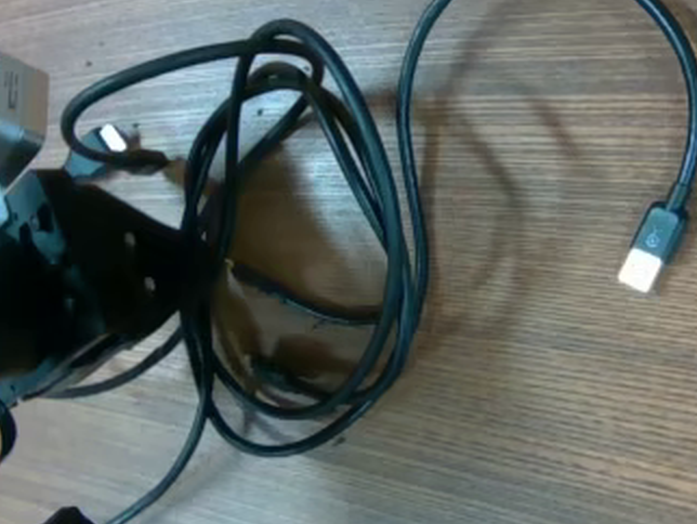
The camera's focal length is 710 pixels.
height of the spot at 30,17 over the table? 0.000 metres
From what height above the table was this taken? 0.277 metres
